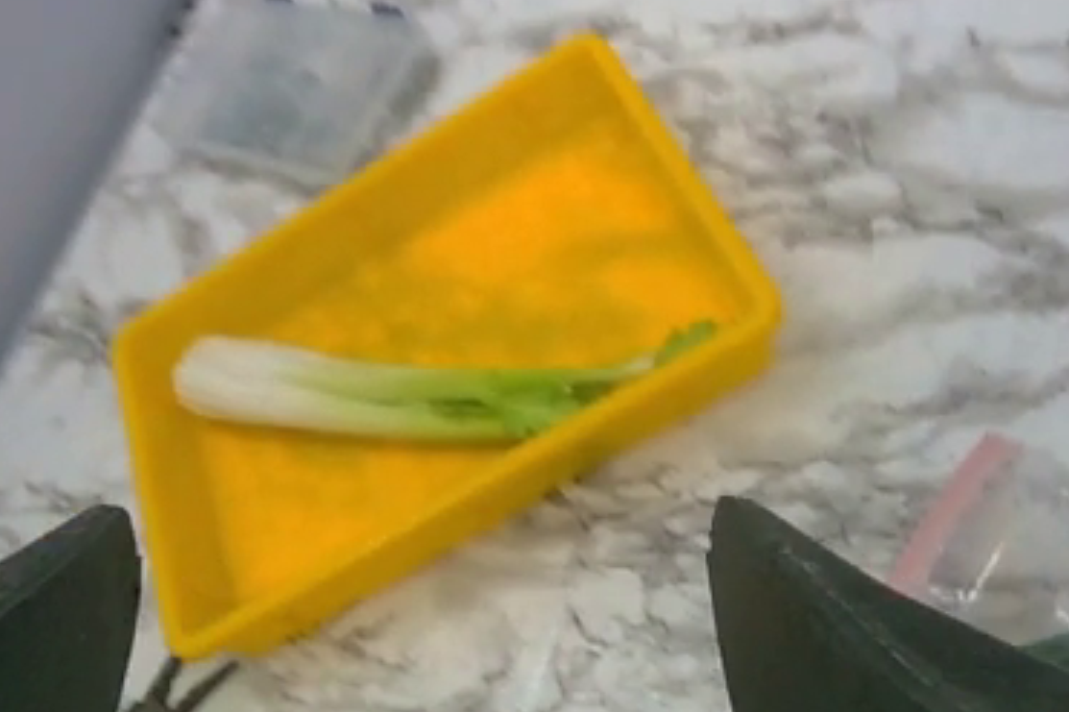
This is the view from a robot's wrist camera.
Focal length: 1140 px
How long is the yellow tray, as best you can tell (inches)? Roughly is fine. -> 15 inches
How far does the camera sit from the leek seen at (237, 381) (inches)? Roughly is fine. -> 28 inches
